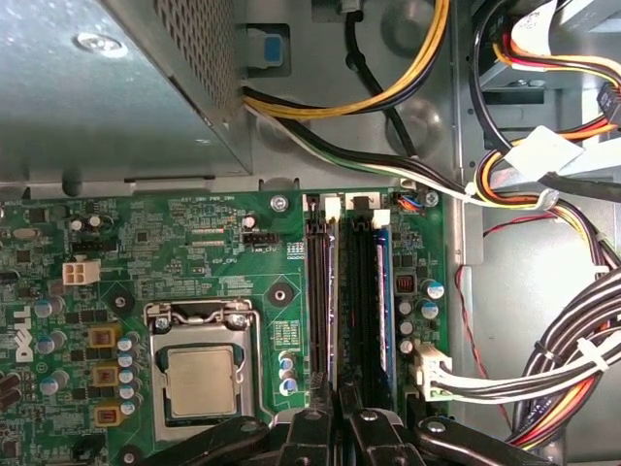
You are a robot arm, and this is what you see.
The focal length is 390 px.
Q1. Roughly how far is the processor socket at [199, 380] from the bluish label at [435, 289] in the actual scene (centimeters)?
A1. roughly 11.8 centimeters

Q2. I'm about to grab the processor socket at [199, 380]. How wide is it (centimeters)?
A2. roughly 3.2 centimeters

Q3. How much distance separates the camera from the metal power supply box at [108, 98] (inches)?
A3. roughly 2.9 inches

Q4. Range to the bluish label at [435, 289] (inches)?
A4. roughly 7.0 inches

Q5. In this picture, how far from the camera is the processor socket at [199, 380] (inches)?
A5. roughly 7.0 inches

